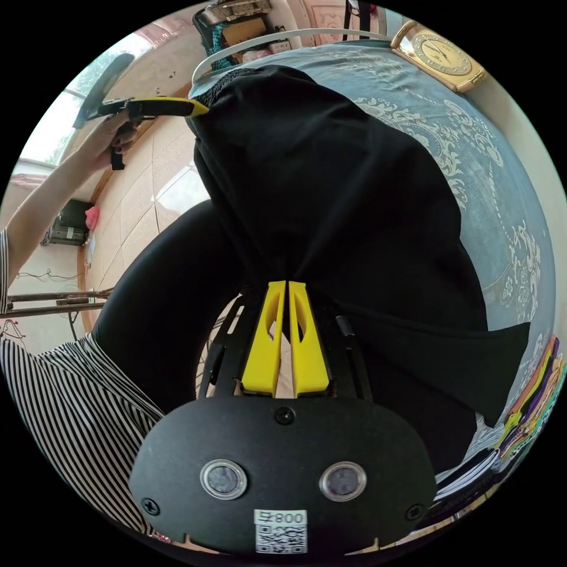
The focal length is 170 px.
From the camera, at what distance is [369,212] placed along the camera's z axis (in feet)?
0.514

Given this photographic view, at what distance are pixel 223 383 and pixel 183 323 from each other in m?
0.193

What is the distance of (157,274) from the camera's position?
0.175 metres

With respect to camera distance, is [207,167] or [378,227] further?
[207,167]

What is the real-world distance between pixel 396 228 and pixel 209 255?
0.772 feet

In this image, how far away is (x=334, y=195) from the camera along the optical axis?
0.167 meters

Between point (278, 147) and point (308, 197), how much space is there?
8.7cm

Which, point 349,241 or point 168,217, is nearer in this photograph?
point 349,241

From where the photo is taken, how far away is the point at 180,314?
0.658 ft

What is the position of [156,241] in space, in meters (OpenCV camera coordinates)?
(-0.177, -0.064, 0.180)

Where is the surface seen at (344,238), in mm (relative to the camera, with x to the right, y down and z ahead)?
(65, -55, 173)

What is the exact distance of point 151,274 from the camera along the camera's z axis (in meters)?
0.172

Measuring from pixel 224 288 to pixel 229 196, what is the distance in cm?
13.3

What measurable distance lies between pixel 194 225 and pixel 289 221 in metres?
0.129

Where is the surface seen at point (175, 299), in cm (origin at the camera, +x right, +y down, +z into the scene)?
(-14.6, 1.4, 19.1)

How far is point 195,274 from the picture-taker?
201 millimetres

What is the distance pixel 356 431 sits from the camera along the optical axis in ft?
0.126

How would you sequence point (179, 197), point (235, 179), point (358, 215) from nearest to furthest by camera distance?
point (358, 215)
point (235, 179)
point (179, 197)

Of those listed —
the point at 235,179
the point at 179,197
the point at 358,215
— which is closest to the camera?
the point at 358,215

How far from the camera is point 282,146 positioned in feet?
0.561

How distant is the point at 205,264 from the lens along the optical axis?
206mm

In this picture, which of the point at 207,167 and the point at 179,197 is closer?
the point at 207,167

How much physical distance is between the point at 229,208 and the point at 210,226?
0.116ft
